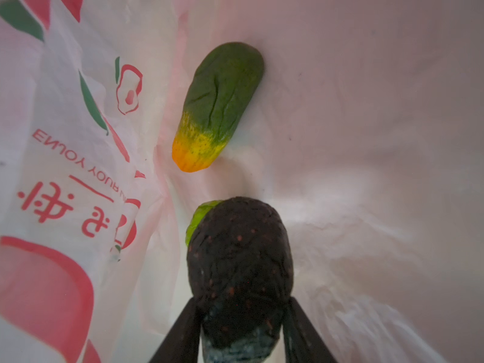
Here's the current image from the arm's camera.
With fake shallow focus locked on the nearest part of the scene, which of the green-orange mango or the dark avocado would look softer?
the green-orange mango
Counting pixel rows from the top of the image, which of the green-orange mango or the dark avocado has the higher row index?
the dark avocado
